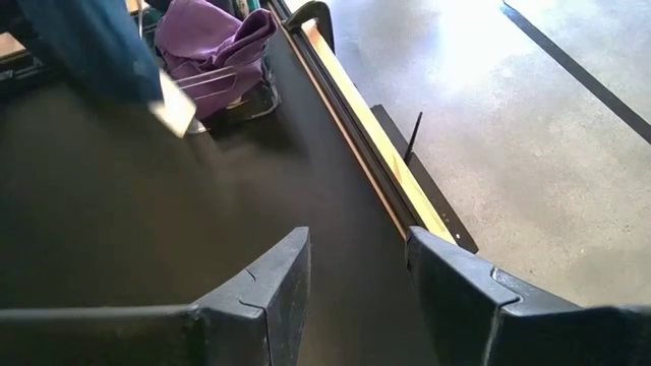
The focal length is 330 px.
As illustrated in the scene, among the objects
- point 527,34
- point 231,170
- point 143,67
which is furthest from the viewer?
point 527,34

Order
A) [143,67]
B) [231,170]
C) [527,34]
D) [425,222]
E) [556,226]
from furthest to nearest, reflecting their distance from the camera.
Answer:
[527,34]
[556,226]
[231,170]
[425,222]
[143,67]

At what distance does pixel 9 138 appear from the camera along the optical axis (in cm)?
49.7

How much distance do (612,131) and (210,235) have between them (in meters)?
1.701

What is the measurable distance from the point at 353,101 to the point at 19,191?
475 mm

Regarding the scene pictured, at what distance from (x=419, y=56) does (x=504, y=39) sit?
1.473 ft

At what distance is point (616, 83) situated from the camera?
150.5cm

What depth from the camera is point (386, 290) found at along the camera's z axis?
351mm

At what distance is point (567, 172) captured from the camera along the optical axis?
4.364 feet

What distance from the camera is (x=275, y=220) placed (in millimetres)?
398

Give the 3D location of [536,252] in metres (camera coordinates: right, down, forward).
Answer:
(0.746, 0.253, 1.195)

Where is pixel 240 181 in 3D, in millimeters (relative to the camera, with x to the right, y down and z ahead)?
(-117, -2, 427)

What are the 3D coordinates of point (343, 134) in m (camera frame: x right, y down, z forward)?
(0.016, -0.065, 0.445)

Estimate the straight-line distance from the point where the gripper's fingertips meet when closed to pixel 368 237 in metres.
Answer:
0.276

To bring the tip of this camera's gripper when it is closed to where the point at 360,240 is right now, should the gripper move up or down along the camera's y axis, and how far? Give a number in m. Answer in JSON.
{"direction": "down", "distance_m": 0.047}

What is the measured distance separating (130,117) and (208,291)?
0.305m

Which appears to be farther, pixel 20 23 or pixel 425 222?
pixel 20 23

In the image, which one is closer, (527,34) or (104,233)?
(104,233)

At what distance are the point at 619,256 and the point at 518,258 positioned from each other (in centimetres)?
35.0

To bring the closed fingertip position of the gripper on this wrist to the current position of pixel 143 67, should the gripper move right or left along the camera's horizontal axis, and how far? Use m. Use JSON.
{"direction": "left", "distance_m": 0.160}

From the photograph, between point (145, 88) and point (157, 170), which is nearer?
point (145, 88)

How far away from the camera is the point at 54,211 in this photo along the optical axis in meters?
0.430

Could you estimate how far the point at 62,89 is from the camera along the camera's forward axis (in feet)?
1.763

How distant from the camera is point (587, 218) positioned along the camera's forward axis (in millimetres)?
1237

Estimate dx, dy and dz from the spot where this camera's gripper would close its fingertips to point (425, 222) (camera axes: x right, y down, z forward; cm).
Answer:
(9.4, 2.5, 25.7)

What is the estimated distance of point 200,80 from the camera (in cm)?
38.9

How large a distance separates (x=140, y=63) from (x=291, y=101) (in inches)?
9.56
